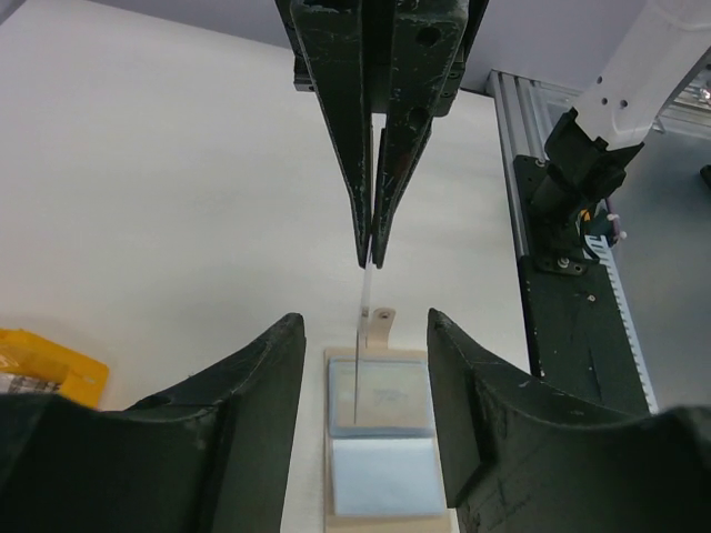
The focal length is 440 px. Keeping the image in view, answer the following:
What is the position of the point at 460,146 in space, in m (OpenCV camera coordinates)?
(0.143, -0.175, 0.626)

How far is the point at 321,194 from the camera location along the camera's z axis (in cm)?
52.2

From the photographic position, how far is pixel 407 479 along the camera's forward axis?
359 mm

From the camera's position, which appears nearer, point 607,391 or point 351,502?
point 351,502

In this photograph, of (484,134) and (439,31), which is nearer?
(439,31)

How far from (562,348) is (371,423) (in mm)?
232

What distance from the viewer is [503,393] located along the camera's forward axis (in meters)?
0.08

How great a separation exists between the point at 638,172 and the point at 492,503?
0.75 m

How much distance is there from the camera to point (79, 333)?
1.247 ft

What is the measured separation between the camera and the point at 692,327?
0.53m

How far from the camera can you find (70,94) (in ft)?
1.74

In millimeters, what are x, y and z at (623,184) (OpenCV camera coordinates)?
(399, -125, 653)

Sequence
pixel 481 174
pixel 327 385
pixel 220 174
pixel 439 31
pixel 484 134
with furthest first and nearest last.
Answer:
pixel 484 134, pixel 481 174, pixel 220 174, pixel 327 385, pixel 439 31

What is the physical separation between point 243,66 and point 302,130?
15.2 centimetres

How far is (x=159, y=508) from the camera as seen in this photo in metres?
0.06

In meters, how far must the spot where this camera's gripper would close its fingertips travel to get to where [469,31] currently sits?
0.12

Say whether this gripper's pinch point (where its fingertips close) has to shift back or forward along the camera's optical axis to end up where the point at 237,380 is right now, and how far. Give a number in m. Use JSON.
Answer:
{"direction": "back", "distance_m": 0.062}

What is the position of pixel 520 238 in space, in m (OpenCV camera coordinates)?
(0.201, -0.037, 0.546)

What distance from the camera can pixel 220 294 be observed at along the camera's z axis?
1.398ft

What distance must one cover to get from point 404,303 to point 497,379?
37.7 centimetres

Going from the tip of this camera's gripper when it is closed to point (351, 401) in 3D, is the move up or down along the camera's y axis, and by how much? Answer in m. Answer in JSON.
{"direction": "down", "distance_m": 0.100}

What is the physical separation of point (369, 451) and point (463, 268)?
237mm

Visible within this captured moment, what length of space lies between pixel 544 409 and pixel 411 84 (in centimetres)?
11.8

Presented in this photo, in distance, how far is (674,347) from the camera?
50.3cm

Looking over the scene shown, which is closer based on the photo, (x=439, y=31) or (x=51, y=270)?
(x=439, y=31)

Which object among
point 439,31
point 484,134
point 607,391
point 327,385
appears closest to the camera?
point 439,31

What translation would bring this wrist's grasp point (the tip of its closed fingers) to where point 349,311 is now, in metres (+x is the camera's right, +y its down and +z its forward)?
(-0.013, 0.026, 0.296)
